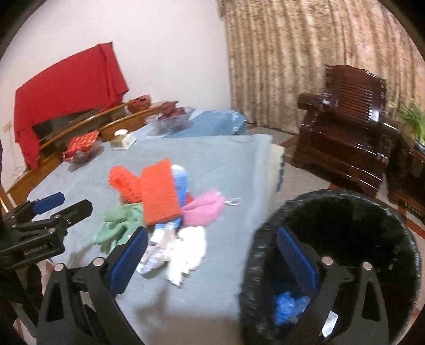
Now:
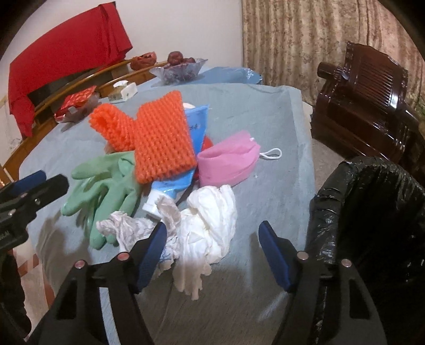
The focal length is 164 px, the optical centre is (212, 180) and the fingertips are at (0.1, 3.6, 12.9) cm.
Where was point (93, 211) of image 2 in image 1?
[116, 242]
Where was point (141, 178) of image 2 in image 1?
[148, 222]
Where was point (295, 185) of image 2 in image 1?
[244, 223]
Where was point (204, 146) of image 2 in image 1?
[187, 201]
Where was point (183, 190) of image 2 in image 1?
[174, 229]
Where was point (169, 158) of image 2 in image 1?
[164, 209]
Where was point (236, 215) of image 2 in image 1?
[206, 243]
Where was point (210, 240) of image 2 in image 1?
[190, 256]
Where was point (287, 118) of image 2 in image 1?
[251, 169]
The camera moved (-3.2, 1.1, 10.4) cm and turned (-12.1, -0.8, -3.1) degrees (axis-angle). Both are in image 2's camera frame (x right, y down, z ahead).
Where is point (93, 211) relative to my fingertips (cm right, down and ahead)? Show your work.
Same point in image 1: (116, 242)
Lens distortion: noticeable, but triangulation still works here
Without the rotation = (116, 242) rotated by (12.1, 0.8, 3.1) degrees = (122, 200)
Disparity in x = 122 - 93 = 29 px
Pixels from centre = 122 - 212 = -90 px
Depth = (focal length * move right - pixels from centre * move ahead) / disparity = (164 * (-3.2) - (-90) * 10.4) / 29 = (-524.8 - (-936)) / 29 = 411.2 / 29 = 14.2 cm
Right of the camera ~ -13.0 cm
Down from the camera ~ 3.3 cm
Offset = (right, down, depth) - fingertips = (-13.0, 3.3, 14.2) - (0.1, 3.6, 12.9) = (-13.1, -0.3, 1.3) cm
Is that point where the fingertips would close? no
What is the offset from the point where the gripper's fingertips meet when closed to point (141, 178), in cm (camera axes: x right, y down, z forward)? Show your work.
Same point in image 1: (148, 222)
Lens distortion: too large to triangulate
Depth ~ 15.4 cm
Right of the camera ~ -7.1 cm
Down from the camera ~ -0.3 cm
Offset = (right, down, depth) - fingertips = (-7.1, -0.3, 15.4) - (0.1, 3.6, 12.9) = (-7.2, -3.9, 2.5) cm
Is that point where the fingertips would close? no
